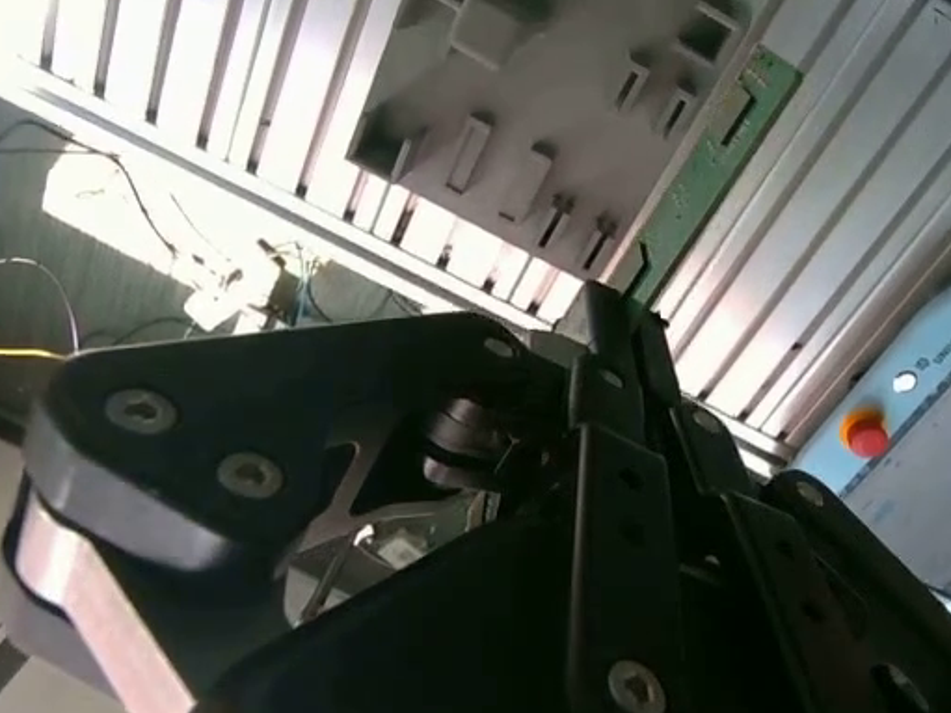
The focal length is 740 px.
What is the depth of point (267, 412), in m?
0.08
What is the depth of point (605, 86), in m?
0.50
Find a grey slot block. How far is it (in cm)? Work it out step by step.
Position in the image: (479, 127)
Edge pixels: (453, 190), (482, 118)
Size in pixels = sqrt((482 - 453)^2 + (190 - 118)^2) = 78 px
Real size: about 5.6 cm
Distance = focal length * real size / size in pixels = 740 * 5.6 / 78 = 53.1 cm
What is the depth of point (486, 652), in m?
0.07
